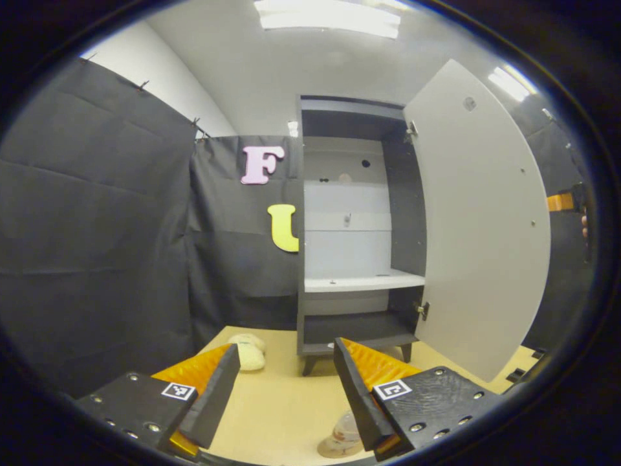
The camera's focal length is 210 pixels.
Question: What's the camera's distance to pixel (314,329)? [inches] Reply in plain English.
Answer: 27.3 inches from the camera.

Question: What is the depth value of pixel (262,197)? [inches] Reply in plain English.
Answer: It's 54.8 inches away.

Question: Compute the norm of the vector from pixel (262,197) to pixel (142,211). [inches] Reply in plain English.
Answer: It's about 32.3 inches.

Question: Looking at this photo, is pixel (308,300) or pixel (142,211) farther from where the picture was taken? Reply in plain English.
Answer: Looks like pixel (142,211).

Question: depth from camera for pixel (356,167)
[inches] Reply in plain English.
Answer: I'd estimate 32.0 inches.

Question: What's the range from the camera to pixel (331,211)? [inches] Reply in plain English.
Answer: I'd say 30.4 inches.

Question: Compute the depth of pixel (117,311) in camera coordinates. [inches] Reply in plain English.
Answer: About 25.6 inches.

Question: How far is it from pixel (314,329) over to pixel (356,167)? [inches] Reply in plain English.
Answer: It comes to 29.1 inches.

